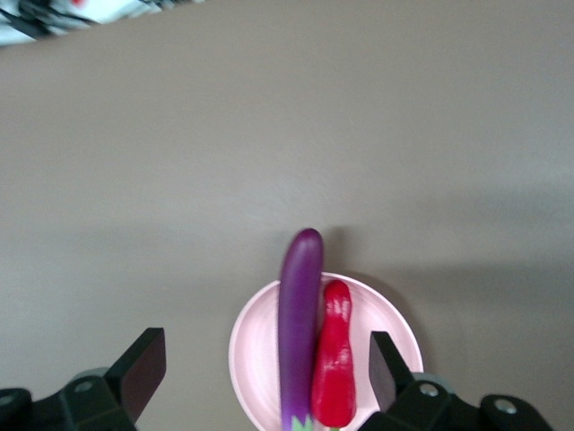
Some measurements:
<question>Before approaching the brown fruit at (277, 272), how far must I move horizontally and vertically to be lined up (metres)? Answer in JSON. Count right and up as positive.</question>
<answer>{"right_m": null, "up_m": null}</answer>
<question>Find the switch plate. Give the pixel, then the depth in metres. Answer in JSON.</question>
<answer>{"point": null, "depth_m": null}</answer>
<question>Locate the pink plate with one point. Answer in JSON.</question>
<answer>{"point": [260, 359]}</answer>
